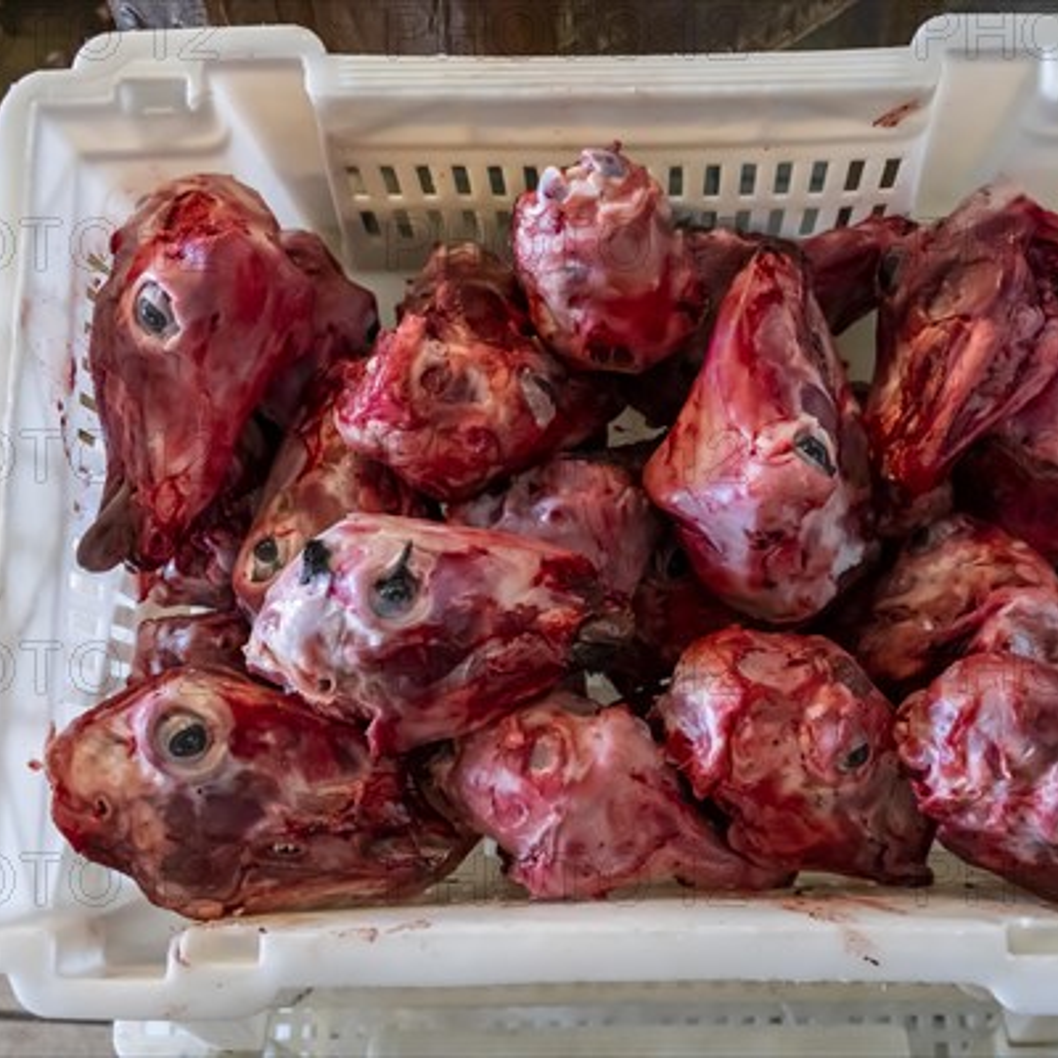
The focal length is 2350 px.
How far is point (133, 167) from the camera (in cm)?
134.7
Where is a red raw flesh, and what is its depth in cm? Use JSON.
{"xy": [242, 802], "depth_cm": 117.5}
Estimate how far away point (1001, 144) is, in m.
1.349
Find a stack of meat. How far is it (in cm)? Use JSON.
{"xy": [617, 567], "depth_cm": 124.8}
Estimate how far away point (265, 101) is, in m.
1.323
